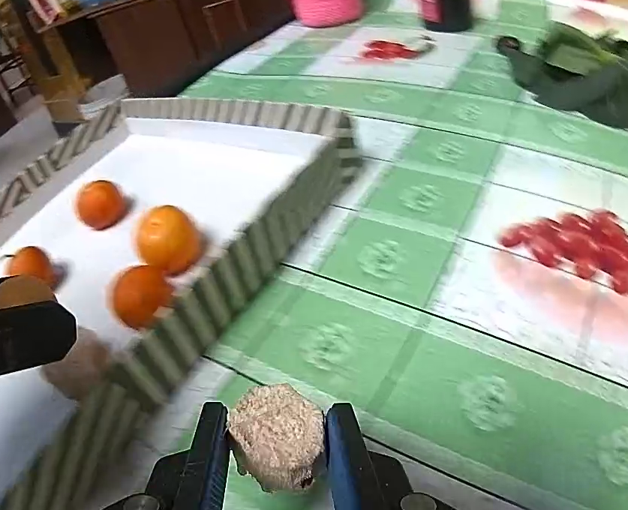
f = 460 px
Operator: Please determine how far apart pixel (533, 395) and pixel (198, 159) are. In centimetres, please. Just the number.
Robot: 25.6
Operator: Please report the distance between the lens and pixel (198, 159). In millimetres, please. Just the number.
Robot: 312
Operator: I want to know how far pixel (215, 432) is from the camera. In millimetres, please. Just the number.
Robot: 102
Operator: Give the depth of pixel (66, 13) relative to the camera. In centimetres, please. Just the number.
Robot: 150.8
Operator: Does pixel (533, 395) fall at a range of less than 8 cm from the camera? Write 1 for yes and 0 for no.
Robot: 0
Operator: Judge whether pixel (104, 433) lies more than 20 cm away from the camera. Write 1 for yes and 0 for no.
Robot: 0
